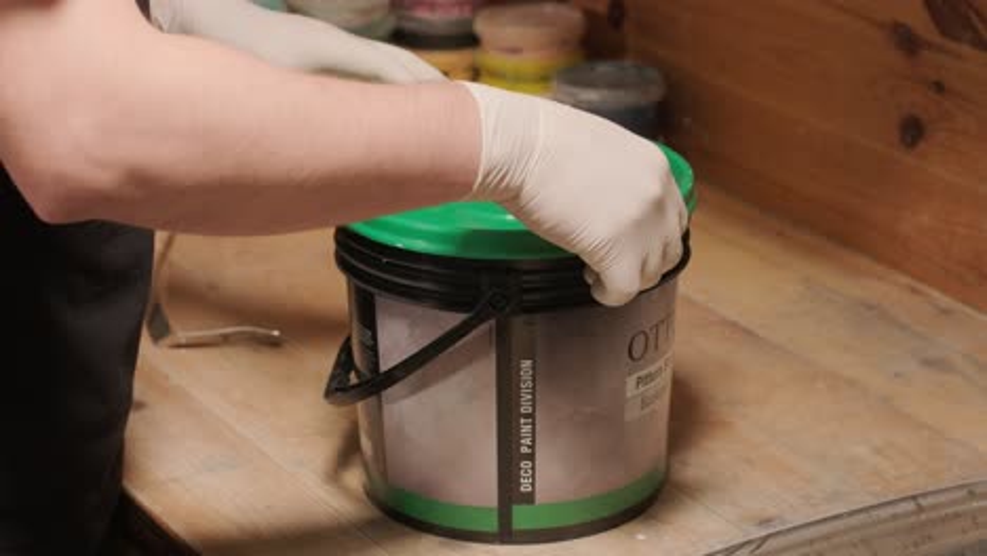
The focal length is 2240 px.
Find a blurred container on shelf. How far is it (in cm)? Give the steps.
Pixel: (616, 93)
Endpoints: (555, 76), (661, 106)
Span in pixels = sqrt((661 - 555)^2 + (106 - 76)^2) = 110 px
Physical span: about 8.7 cm
Distance = focal length * physical span / span in pixels = 2240 * 8.7 / 110 = 177.2 cm
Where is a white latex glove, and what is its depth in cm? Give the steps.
Pixel: (583, 188)
Endpoints: (465, 85), (673, 264)
Span in pixels = sqrt((673 - 465)^2 + (264 - 85)^2) = 274 px
Physical span: about 14.7 cm
Distance = focal length * physical span / span in pixels = 2240 * 14.7 / 274 = 120.2 cm
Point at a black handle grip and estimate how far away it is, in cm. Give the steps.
Pixel: (410, 363)
Endpoints: (325, 396), (511, 302)
Span in pixels = sqrt((511 - 325)^2 + (396 - 302)^2) = 208 px
Physical span: about 12.0 cm
Distance = focal length * physical span / span in pixels = 2240 * 12.0 / 208 = 129.2 cm
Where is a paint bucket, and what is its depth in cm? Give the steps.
Pixel: (502, 378)
Endpoints: (338, 230), (642, 508)
Span in pixels = sqrt((642 - 338)^2 + (508 - 230)^2) = 412 px
Physical span: about 23.7 cm
Distance = focal length * physical span / span in pixels = 2240 * 23.7 / 412 = 128.9 cm
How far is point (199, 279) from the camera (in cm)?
166.3
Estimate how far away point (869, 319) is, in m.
1.583
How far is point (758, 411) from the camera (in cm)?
146.3
